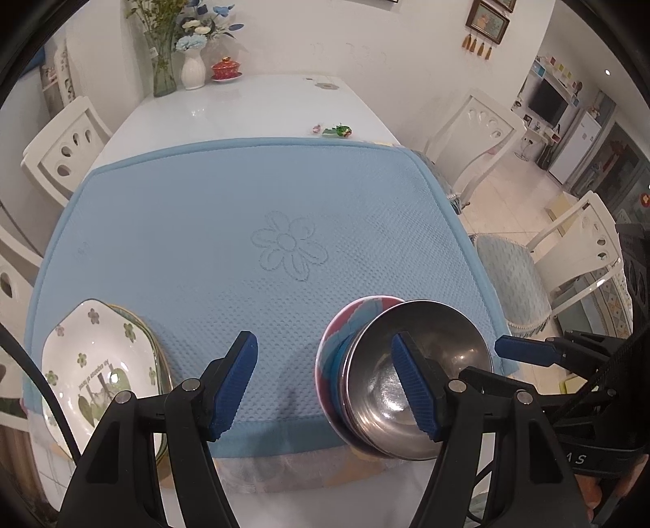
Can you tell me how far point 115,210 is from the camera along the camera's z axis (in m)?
0.29

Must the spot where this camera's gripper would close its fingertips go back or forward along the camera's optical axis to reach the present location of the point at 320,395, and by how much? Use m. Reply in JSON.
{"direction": "forward", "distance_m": 0.026}

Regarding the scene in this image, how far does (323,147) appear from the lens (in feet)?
1.38

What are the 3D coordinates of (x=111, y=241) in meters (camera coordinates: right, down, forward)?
(-0.301, -0.042, 0.262)

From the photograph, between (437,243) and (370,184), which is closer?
(437,243)

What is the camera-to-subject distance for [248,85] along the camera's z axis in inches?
24.35

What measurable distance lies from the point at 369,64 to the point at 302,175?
79.9 cm

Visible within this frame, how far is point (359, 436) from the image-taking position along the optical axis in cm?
13.4

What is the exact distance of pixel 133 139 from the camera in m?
0.41

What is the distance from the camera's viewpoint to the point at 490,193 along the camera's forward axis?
6.137 feet

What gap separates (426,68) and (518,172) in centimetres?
280.9

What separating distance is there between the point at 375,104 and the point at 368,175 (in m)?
0.79

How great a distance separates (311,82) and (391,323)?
85.9 centimetres

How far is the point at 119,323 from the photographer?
17.5 cm

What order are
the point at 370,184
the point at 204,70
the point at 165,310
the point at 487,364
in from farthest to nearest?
the point at 204,70 → the point at 370,184 → the point at 165,310 → the point at 487,364

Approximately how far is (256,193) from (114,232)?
0.750ft

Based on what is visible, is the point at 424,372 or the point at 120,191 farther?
the point at 120,191

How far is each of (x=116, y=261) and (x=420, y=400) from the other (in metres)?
0.36

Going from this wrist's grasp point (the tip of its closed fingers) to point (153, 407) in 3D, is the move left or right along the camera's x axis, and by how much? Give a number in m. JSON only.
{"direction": "left", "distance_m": 0.059}

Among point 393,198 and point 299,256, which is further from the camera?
point 393,198

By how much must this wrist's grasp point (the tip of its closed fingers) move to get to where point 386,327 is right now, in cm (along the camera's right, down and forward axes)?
(4.4, 0.4, 3.5)

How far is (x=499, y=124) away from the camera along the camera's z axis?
687 millimetres

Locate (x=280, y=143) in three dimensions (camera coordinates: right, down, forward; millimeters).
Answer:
(-77, -234, 411)

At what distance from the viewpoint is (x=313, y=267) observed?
0.955 feet

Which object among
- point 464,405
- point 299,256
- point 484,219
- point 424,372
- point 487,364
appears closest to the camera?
point 464,405

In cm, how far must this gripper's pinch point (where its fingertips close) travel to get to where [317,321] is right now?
12.8

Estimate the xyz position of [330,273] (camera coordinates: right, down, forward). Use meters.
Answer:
(0.010, 0.003, 0.290)
